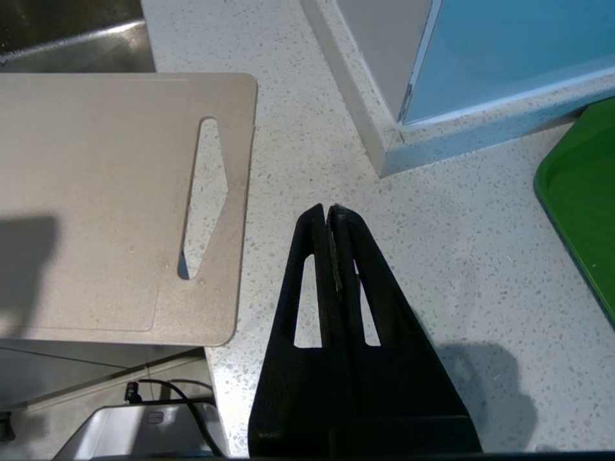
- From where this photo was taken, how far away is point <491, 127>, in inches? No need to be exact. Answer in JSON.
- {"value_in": 14}
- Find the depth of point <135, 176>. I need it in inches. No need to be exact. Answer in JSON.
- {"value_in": 15}
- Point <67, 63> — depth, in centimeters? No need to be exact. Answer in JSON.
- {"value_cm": 71}
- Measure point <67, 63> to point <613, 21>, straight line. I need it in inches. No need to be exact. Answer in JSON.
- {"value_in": 30}
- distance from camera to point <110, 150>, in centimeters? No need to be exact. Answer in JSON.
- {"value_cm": 39}
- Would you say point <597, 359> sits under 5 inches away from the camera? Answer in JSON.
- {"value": false}
